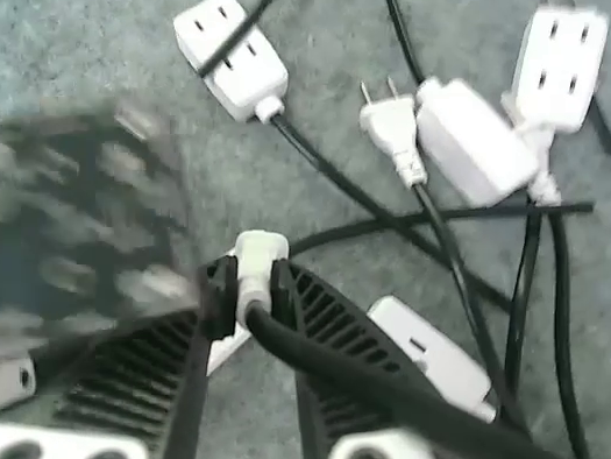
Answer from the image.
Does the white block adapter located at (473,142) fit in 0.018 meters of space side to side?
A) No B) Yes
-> A) No
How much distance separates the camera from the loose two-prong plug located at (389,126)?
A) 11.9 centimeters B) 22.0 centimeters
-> B) 22.0 centimeters
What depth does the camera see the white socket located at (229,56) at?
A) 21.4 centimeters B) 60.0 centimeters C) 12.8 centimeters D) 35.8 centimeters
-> A) 21.4 centimeters
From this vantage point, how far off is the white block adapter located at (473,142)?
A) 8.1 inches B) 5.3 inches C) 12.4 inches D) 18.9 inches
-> A) 8.1 inches
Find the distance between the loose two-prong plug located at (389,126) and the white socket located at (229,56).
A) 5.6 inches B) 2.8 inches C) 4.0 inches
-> B) 2.8 inches
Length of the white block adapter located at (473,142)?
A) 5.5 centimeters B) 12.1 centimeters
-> A) 5.5 centimeters
